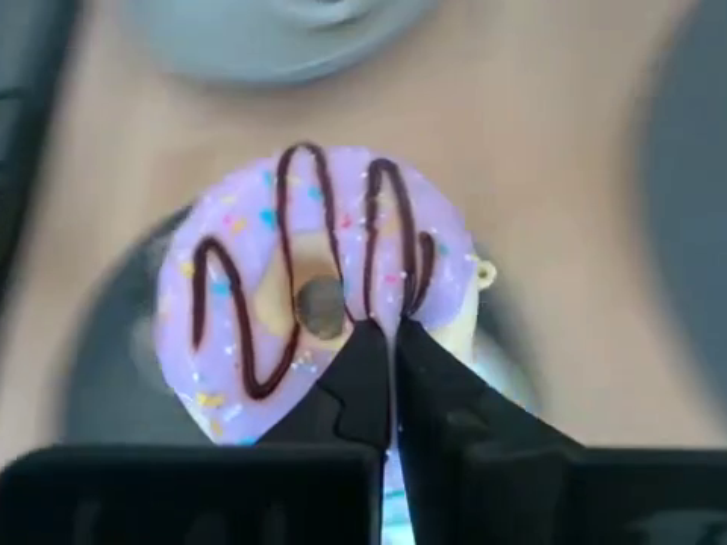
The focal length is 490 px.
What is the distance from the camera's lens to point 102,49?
269mm

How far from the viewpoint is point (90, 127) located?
10.10 inches

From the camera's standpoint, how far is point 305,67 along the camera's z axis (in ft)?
0.79

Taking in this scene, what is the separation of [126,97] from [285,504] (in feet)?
0.91

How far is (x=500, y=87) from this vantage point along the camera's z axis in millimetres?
242

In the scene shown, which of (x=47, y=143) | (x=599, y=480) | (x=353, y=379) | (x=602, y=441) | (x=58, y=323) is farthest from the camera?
(x=47, y=143)

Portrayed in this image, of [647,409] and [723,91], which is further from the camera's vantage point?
[723,91]

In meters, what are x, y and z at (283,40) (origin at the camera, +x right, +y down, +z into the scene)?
(-0.042, -0.121, 0.255)

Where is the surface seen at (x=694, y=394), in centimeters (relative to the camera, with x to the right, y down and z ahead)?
(13.0, 4.8, 19.9)

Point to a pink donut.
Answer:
[312, 280]

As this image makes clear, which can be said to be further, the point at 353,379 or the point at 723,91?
the point at 723,91

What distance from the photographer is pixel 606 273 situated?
8.44 inches

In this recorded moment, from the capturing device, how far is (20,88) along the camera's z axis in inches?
10.21

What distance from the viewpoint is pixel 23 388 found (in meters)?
0.22

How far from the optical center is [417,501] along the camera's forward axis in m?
0.09

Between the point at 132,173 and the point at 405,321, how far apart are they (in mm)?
202

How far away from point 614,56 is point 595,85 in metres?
0.02

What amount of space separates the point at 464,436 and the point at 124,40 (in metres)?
0.29
